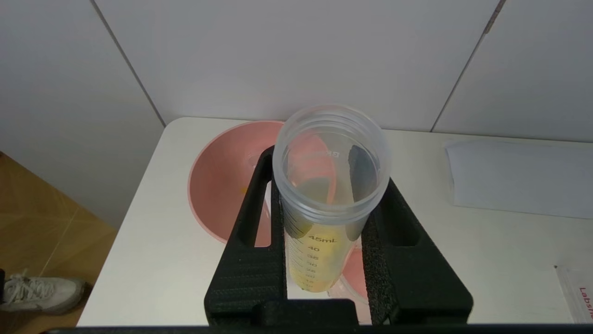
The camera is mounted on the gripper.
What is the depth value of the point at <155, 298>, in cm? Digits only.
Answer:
31.7
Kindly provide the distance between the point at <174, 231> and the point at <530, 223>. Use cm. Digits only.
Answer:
41.7
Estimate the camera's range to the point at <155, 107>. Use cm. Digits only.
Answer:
43.8
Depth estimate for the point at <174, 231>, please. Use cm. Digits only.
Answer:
35.4
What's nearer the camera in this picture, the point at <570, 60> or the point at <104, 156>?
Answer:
point at <570, 60>
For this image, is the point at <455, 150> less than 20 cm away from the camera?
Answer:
nope
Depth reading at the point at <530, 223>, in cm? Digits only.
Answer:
34.3
